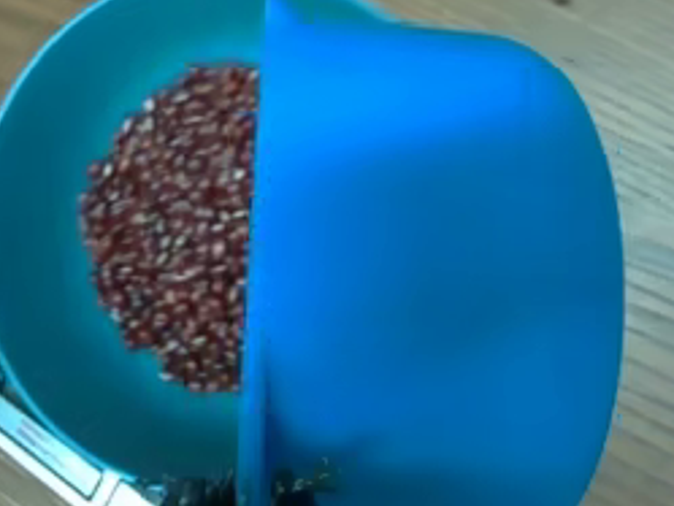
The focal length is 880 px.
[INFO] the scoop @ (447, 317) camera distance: 107 millimeters
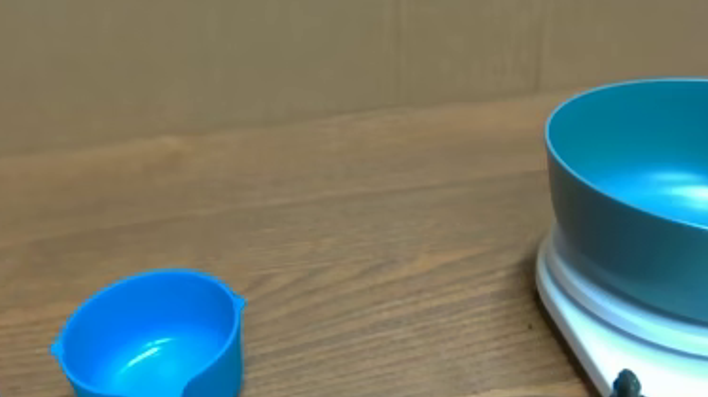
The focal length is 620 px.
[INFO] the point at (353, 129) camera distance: 585 millimeters
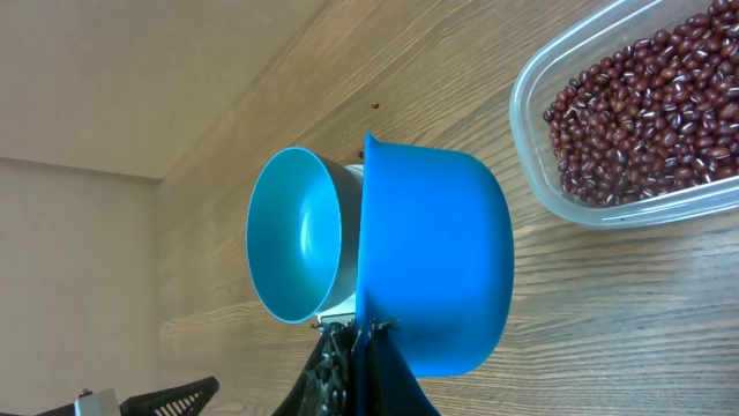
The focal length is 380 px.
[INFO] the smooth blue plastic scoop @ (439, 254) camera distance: 96 millimeters
